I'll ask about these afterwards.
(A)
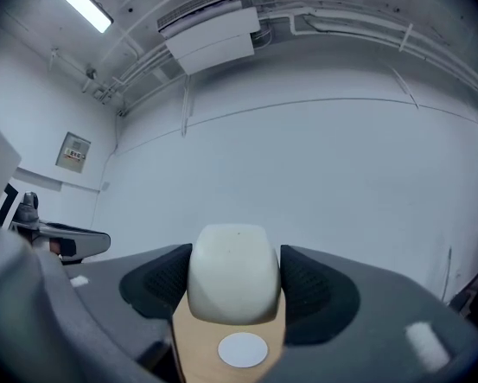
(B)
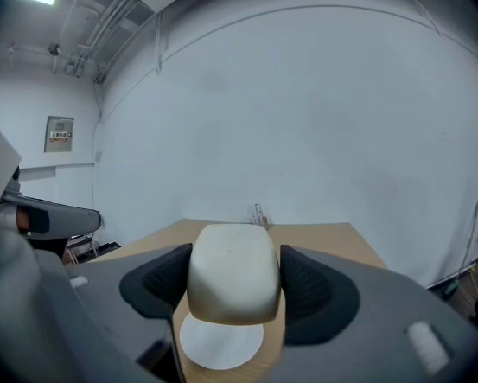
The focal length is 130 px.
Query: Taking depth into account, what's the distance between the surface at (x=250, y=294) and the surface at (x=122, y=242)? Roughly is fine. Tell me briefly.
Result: About 2.27 m, straight-line.
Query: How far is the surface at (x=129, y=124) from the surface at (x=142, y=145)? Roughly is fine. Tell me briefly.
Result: That's roughly 0.39 m.
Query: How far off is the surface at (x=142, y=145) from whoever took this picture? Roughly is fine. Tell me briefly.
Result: Close to 0.93 m.
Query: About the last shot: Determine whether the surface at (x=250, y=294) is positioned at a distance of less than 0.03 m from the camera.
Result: Nope.
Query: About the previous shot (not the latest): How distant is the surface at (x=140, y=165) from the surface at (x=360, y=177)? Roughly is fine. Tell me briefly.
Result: Best guess: 2.13 m.
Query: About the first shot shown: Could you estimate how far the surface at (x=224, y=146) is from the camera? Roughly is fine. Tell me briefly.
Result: Roughly 1.03 m from the viewpoint.
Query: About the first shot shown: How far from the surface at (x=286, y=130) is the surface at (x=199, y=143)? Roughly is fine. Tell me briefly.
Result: ~0.76 m
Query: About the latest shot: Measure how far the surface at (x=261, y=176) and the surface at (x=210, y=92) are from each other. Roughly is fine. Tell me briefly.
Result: Just about 0.57 m.
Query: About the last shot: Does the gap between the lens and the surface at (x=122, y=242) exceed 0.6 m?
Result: Yep.
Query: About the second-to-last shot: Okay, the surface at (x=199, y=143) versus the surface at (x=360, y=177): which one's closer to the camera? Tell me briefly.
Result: It's the surface at (x=360, y=177).
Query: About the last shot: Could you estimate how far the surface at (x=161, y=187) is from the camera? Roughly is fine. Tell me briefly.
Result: 0.89 m or so.
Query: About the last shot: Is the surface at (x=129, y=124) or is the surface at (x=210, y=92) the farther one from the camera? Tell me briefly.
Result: The surface at (x=129, y=124) is further.
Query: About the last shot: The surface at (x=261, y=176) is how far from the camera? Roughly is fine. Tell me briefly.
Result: Close to 0.62 m.
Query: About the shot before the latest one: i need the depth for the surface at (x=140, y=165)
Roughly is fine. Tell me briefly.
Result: Roughly 1.35 m from the viewpoint.
